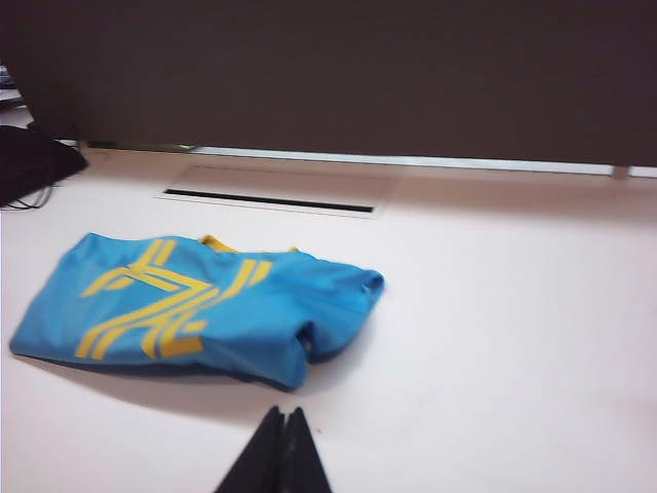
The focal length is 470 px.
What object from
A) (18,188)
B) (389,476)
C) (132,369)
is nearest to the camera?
(389,476)

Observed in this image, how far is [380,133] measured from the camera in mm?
724

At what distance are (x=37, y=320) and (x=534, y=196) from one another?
651 millimetres

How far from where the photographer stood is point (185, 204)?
0.767 m

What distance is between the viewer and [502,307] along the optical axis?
19.84 inches

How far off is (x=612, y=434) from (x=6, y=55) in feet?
3.666

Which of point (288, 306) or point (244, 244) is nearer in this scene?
point (288, 306)

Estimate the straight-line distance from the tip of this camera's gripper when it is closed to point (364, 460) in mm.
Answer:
327

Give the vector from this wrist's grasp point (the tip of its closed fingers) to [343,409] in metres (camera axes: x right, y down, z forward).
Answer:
(0.017, 0.114, 0.334)

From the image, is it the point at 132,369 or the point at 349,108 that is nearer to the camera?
the point at 132,369

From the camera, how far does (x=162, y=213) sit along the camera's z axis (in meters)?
0.755

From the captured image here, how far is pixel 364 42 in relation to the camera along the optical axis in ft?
2.092

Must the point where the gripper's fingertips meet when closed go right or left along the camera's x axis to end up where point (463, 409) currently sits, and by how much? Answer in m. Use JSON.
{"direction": "right", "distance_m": 0.123}

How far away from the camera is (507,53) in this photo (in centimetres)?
58.7

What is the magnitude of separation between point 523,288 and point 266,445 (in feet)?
1.613

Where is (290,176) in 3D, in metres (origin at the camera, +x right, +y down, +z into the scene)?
(-0.076, -0.118, 0.802)

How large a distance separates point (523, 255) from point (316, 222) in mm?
282

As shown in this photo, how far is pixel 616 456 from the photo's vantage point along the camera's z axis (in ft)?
1.199

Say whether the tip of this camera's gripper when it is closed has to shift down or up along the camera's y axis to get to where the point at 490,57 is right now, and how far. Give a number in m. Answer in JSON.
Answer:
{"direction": "up", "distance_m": 0.276}

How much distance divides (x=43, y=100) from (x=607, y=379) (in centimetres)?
105.6

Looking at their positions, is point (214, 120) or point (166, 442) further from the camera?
point (214, 120)

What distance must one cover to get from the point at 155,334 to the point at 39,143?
756 millimetres

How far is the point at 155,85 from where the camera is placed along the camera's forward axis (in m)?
0.813

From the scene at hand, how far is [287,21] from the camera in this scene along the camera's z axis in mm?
654

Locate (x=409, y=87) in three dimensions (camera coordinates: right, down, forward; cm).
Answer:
(10.5, -22.2, 66.0)

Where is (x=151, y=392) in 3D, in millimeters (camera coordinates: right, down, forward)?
(-184, 149, 473)

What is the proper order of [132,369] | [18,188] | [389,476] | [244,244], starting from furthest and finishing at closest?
[18,188]
[244,244]
[132,369]
[389,476]
